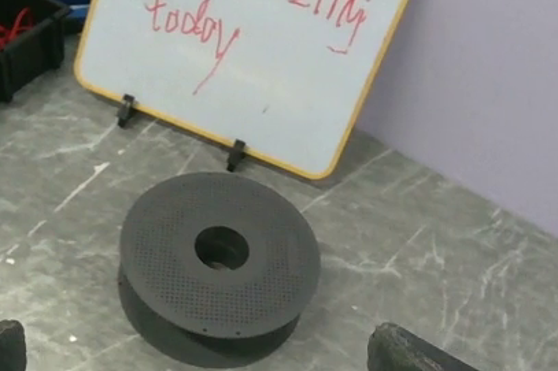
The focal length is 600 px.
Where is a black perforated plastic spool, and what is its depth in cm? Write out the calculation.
Position in the image: (239, 303)
Endpoints: (121, 256), (318, 256)
Size in pixels = 318 - 121 = 197 px
Actual size ≈ 19.6 cm
Distance from the camera = focal length × actual size / size in pixels = 600 × 19.6 / 197 = 59.7 cm
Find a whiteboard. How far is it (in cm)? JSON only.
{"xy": [239, 30], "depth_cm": 69.9}
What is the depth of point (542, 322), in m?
0.687
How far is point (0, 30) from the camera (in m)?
0.766
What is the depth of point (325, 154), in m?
0.719
